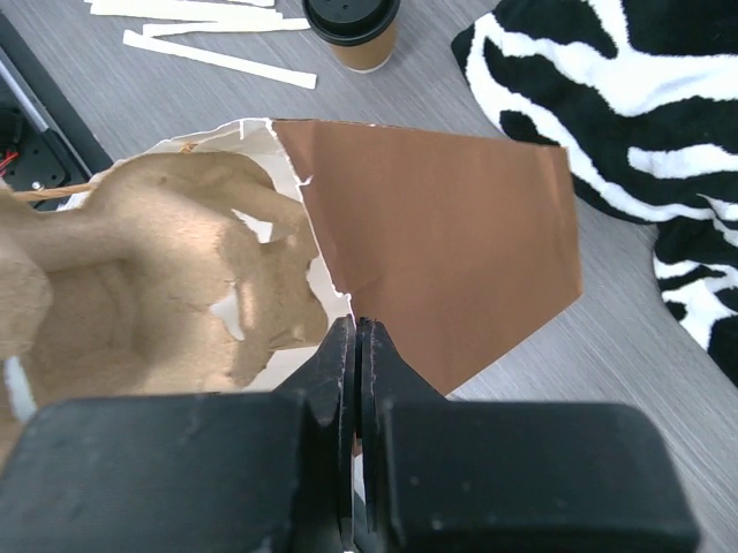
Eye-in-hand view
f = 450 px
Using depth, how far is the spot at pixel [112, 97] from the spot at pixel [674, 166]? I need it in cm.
58.2
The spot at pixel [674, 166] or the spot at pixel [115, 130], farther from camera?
spot at pixel [115, 130]
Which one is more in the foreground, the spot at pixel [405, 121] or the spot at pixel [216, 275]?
spot at pixel [216, 275]
